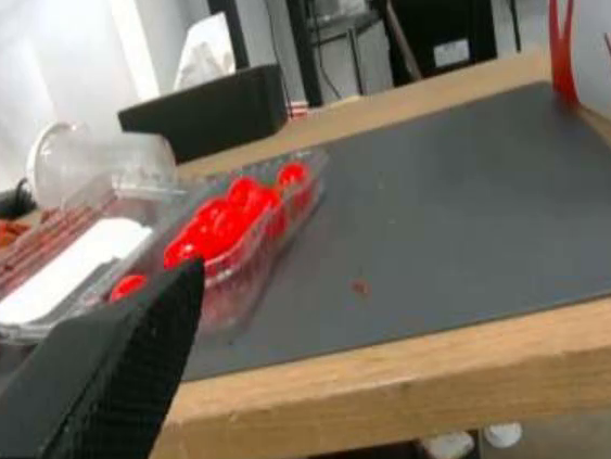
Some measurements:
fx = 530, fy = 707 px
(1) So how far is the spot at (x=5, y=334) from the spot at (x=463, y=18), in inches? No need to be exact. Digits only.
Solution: 104
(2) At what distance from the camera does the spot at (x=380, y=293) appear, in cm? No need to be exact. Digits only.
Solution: 26
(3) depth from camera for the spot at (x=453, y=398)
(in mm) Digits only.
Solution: 195
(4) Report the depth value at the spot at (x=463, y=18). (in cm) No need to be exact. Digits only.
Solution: 260
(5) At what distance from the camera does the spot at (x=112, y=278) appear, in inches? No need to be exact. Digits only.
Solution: 13
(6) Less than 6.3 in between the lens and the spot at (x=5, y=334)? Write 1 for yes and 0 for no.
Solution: 0
